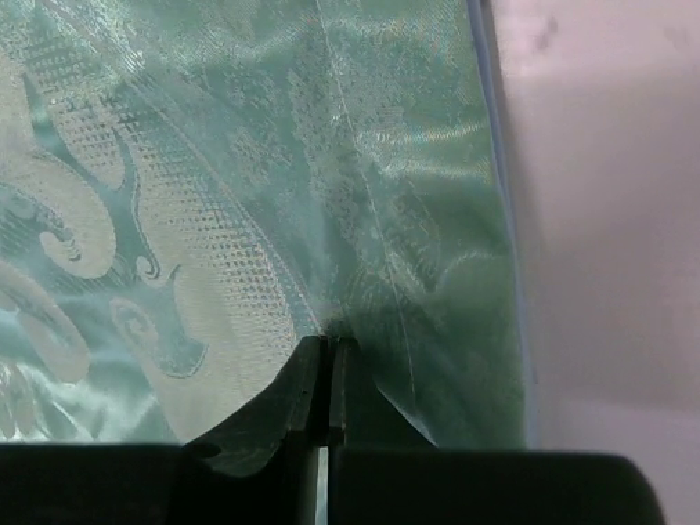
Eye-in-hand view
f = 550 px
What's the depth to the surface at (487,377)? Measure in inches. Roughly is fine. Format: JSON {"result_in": 5}
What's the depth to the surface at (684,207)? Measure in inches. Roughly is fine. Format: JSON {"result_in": 4}
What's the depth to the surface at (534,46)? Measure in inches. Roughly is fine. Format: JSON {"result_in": 4}
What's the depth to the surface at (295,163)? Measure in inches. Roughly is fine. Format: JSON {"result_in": 5}
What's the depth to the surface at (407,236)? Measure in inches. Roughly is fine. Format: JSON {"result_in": 5}
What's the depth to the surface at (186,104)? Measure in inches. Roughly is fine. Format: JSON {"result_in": 5}
